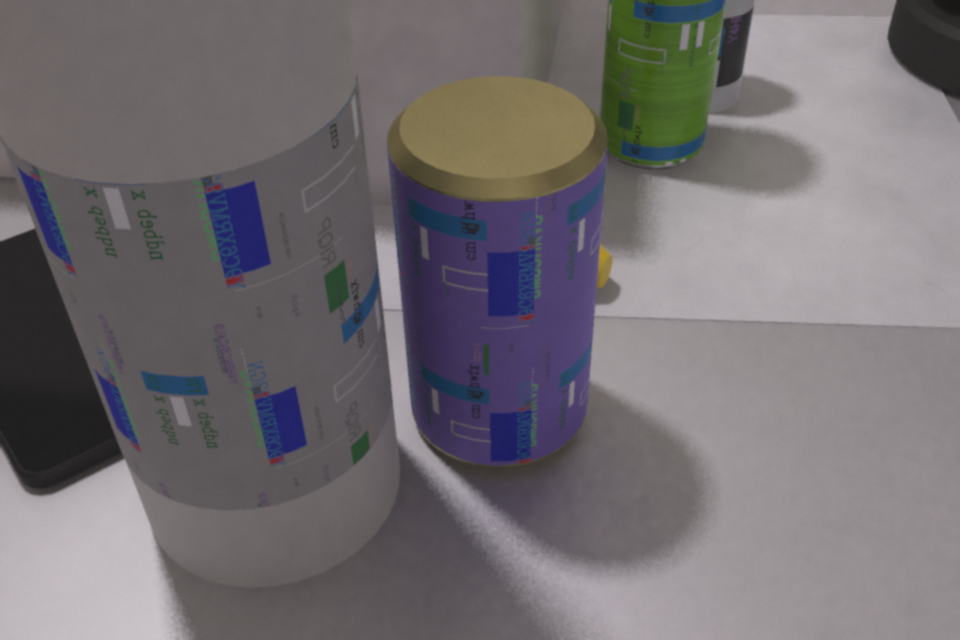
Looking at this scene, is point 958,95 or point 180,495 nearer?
point 180,495

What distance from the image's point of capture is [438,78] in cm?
43.0

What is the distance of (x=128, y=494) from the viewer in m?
0.353

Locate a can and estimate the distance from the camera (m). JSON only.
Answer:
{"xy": [498, 263], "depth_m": 0.293}

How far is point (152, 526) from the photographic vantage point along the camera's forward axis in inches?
13.01

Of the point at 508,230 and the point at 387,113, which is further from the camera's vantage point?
the point at 387,113

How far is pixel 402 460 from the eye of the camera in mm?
362

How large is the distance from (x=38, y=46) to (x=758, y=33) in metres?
0.491

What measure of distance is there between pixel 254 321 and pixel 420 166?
68 mm

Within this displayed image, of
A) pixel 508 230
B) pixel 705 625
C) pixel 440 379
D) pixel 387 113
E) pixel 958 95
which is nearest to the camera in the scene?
pixel 508 230

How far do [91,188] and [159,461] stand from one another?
96 mm

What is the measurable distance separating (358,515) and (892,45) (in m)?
0.432

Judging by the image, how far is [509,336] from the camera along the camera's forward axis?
313 millimetres

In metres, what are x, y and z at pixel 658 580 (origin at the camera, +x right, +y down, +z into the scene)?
(0.057, 0.083, 0.323)

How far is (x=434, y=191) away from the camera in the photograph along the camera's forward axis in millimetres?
283

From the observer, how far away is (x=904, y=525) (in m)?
0.337

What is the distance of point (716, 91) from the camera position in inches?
20.80

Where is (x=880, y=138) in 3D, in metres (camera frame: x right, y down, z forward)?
(0.204, -0.093, 0.515)
